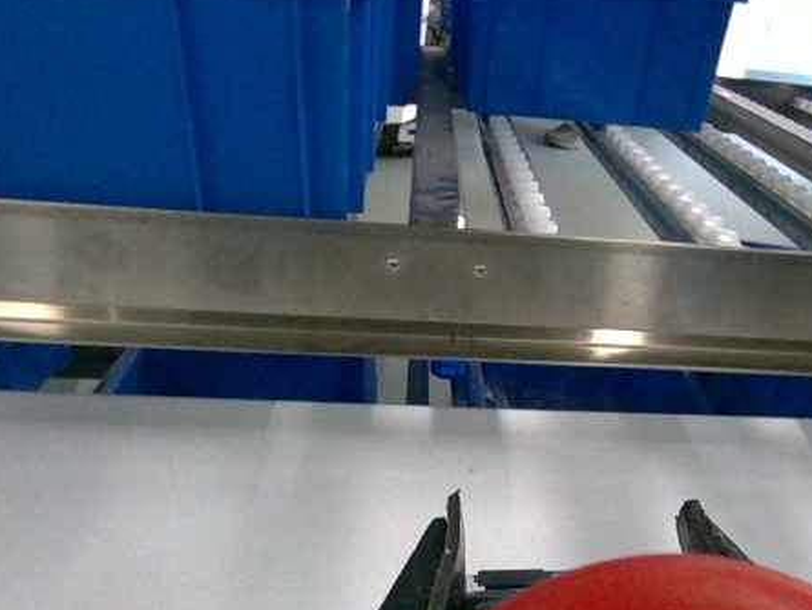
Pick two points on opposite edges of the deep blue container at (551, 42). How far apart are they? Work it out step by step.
Actual span ≈ 32.9 cm
Endpoints: (453, 31), (716, 62)
Span in the image = √((716 - 453)² + (62 - 31)²) = 265 px
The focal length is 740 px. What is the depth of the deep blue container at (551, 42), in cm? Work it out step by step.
Depth = focal length · actual span / span in the image = 740 · 32.9 / 265 = 91.9 cm
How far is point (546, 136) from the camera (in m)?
0.910
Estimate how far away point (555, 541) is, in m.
0.509
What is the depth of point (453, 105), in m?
0.883
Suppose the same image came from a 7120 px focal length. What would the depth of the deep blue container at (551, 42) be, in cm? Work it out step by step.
Depth = focal length · actual span / span in the image = 7120 · 32.9 / 265 = 884.0 cm
